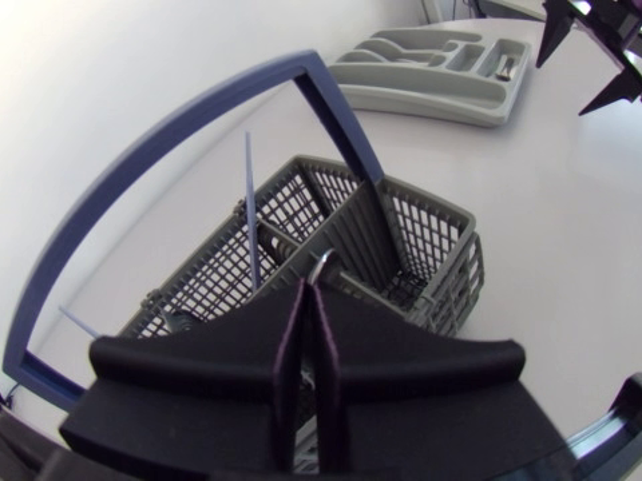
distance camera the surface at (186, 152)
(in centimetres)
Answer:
~59.3 cm
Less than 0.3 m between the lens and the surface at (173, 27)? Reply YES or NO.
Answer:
NO
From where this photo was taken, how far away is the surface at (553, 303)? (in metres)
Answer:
~0.188 m
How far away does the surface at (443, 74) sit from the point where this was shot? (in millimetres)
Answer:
~374 mm
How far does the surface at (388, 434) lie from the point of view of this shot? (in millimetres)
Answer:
~33 mm
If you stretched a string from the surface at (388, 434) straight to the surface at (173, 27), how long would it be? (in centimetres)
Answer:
~70.0 cm
